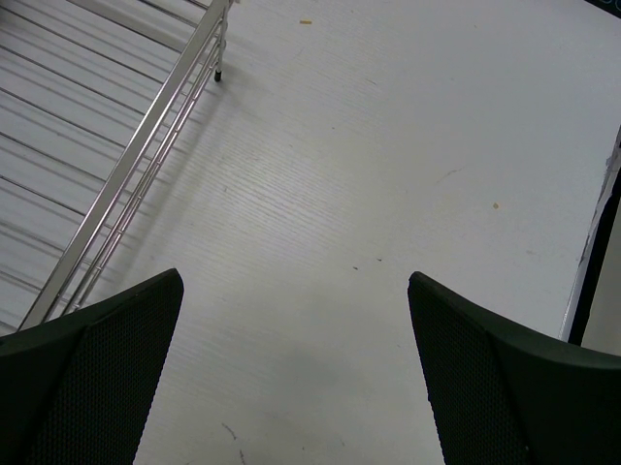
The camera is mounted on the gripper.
Tell me how far into the scene the surface at (x=243, y=204) sits, measured from the camera. (in millimeters)
around 319 mm
How far is the surface at (x=469, y=239) away from the surface at (x=277, y=67) in millimeters?
around 232 mm
I'd like the distance from the camera to the surface at (x=469, y=239). (in millimeters)
around 337 mm
Give me the depth of the surface at (x=274, y=230). (in millimeters)
around 319 mm
